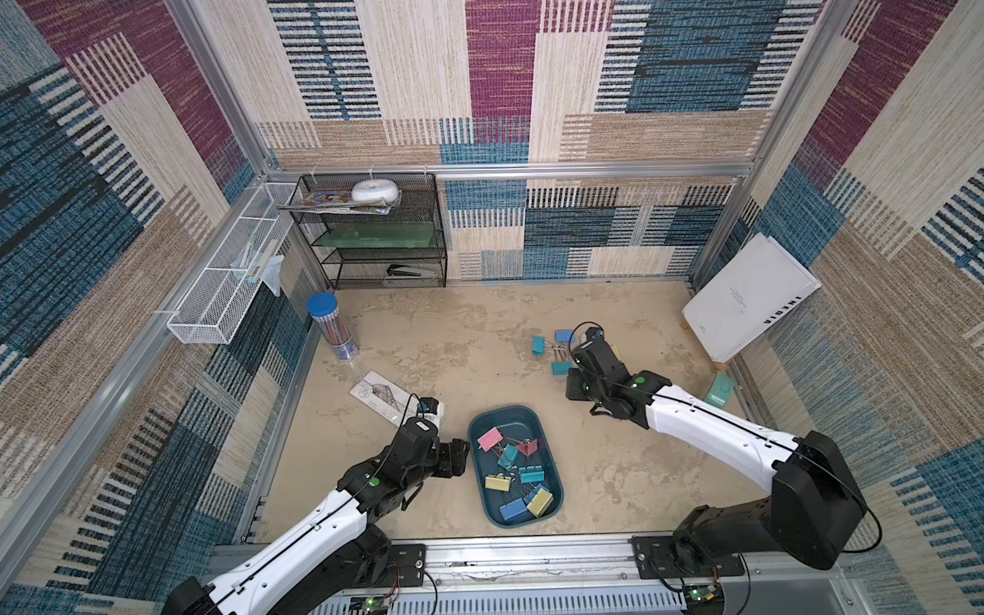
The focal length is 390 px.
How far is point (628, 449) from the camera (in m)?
0.90
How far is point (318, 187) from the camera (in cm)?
96.0
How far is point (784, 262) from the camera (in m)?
0.83
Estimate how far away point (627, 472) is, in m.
0.86
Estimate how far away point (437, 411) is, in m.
0.76
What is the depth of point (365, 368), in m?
1.05
